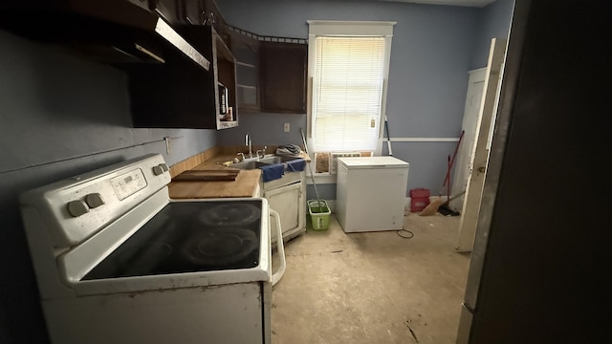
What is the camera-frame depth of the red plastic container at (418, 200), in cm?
359.8
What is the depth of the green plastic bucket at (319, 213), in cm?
293.6
